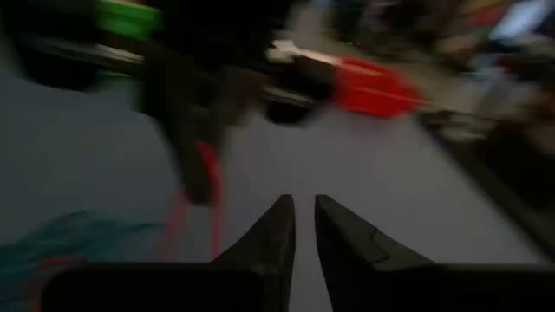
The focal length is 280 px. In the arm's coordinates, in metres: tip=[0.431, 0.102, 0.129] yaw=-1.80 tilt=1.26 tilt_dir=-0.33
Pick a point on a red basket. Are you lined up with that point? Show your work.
Red basket: at (373, 94)
Going straight down, the gripper lands: below the picture
Offset right in the picture ≈ 0.195 m
Offset up in the picture ≈ 0.394 m
Picture right, in the arm's axes = (cos(yaw), sin(yaw)) = (cos(-1.80), sin(-1.80)) = (-0.227, -0.974)
Picture up, in the arm's axes = (-sin(yaw), cos(yaw)) = (0.974, -0.227)
Move = offset right × picture right + offset up × picture up = 0.195 × (-0.227, -0.974) + 0.394 × (0.974, -0.227) = (0.339, -0.279) m
Goal = tip + move = (0.431, 0.102) + (0.339, -0.279) = (0.770, -0.177) m
Distance to move = √(0.339² + (-0.279)²) = 0.439 m
Lined up (within 0.02 m)? 0.439 ≥ 0.02, so no
